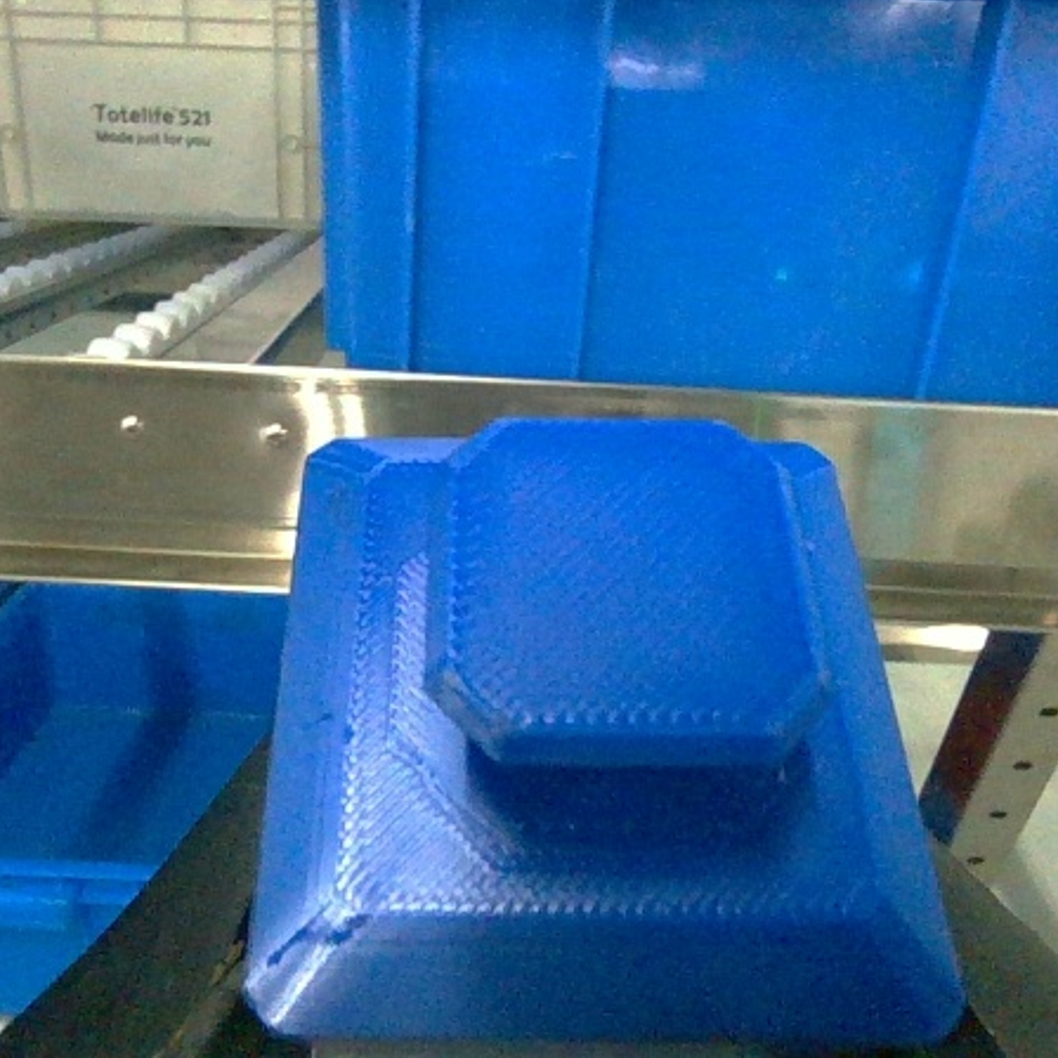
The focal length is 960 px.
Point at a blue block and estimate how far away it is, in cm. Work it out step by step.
Location: (669, 844)
Opposite edges: (276, 727), (895, 736)
Size in the image = √((895 - 276)² + (736 - 727)²) = 619 px
True size ≈ 4.2 cm
Distance = focal length · true size / size in the image = 960 · 4.2 / 619 = 6.5 cm
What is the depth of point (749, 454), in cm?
7.1
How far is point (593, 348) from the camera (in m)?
0.374
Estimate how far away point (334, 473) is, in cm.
7.1
